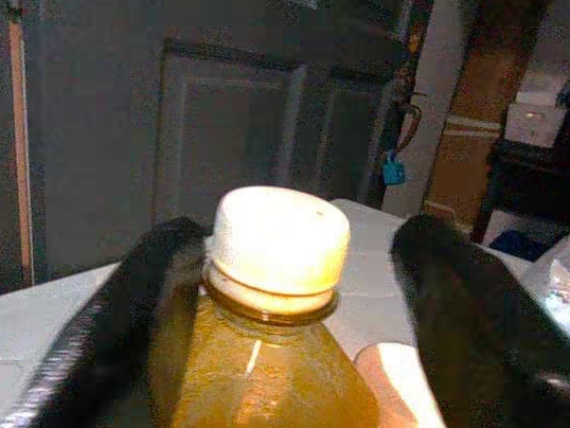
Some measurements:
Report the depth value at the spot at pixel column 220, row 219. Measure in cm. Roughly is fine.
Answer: The z-distance from the camera to the spot at pixel column 220, row 219 is 9cm.
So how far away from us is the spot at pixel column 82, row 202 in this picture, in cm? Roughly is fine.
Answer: From the viewpoint of this photo, the spot at pixel column 82, row 202 is 40cm away.
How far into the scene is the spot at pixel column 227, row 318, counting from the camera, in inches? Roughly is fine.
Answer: The distance between the lens and the spot at pixel column 227, row 318 is 4in.
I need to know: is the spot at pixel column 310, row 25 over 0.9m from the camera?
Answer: No.
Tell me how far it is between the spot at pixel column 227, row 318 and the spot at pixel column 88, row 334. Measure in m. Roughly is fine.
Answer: The real-world distance between the spot at pixel column 227, row 318 and the spot at pixel column 88, row 334 is approximately 0.03m.
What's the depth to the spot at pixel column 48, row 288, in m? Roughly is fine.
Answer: The spot at pixel column 48, row 288 has a depth from the camera of 0.38m.
